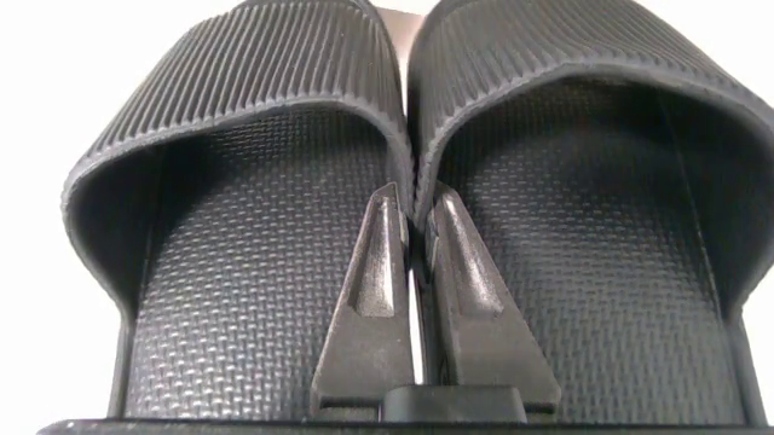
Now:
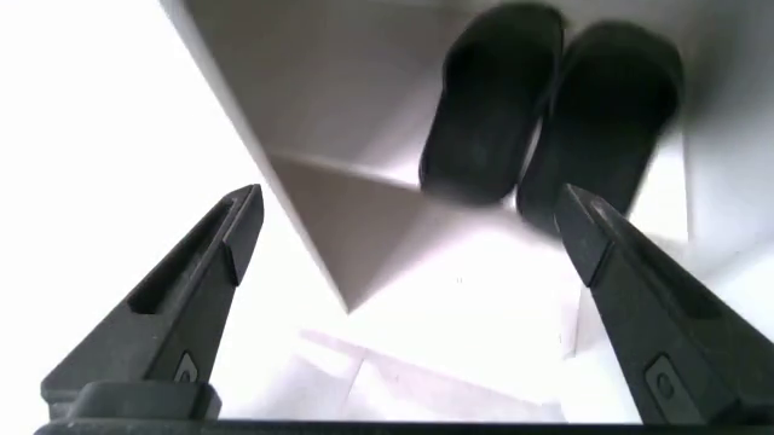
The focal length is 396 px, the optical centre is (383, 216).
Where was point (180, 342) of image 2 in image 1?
on the gripper
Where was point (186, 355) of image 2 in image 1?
on the gripper
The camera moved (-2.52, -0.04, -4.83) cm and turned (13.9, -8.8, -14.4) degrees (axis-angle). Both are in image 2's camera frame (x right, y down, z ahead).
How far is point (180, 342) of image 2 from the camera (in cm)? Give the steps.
In image 1: it moves with the camera, so can't triangulate
Estimated depth ≈ 7.3 cm
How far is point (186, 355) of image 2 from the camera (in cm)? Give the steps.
In image 1: it moves with the camera, so can't triangulate
Estimated depth ≈ 7.6 cm
